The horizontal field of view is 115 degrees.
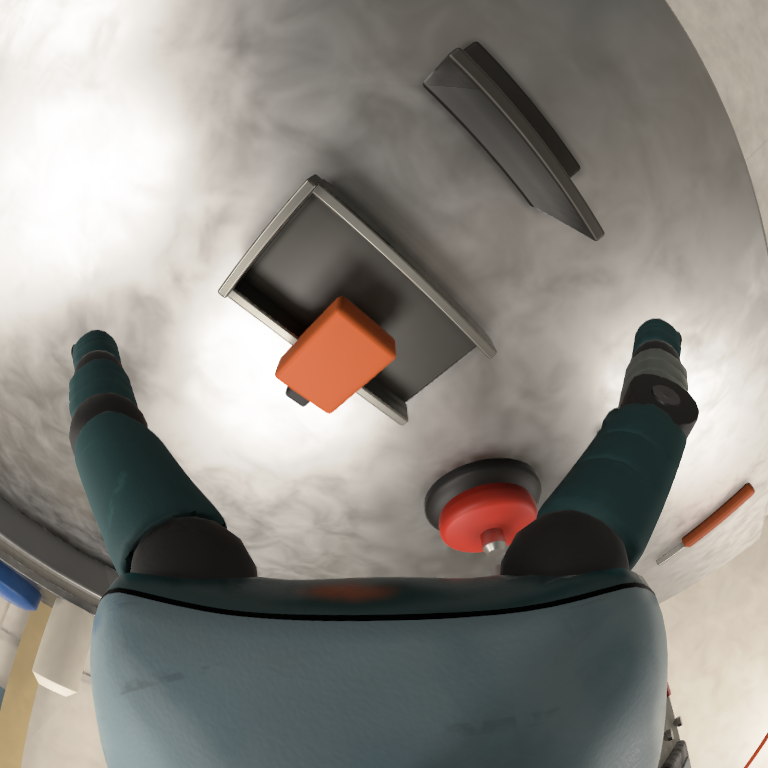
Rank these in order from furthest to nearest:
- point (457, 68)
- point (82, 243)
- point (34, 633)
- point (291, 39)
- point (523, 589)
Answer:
1. point (34, 633)
2. point (82, 243)
3. point (291, 39)
4. point (457, 68)
5. point (523, 589)

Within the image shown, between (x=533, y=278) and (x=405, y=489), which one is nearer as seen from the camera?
(x=533, y=278)

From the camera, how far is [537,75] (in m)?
0.19

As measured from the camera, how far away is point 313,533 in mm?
493

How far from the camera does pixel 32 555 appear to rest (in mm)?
489

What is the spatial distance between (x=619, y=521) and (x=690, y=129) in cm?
35.6

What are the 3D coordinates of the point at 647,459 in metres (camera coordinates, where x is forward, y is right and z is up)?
(0.052, 0.043, -0.012)

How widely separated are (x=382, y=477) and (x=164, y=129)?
39.7cm

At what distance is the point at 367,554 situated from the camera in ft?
1.74

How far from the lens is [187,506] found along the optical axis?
0.05 metres

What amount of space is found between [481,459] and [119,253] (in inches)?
16.29

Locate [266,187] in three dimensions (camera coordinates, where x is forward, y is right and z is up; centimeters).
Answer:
(23.8, -8.4, 14.0)

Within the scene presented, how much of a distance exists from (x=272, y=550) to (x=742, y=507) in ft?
3.35

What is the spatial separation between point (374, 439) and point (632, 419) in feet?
1.09

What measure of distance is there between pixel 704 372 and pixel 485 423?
0.948ft

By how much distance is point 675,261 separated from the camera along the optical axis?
26.8 centimetres

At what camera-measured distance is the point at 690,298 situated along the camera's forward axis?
0.29 m

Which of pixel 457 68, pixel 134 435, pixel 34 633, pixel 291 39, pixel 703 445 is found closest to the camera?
pixel 134 435

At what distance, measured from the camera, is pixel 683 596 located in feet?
10.01

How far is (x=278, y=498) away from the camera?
444 mm

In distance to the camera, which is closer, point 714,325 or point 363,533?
point 714,325

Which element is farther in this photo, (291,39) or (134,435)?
(291,39)

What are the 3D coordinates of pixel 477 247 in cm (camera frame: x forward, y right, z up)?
(27.0, 7.1, 10.3)
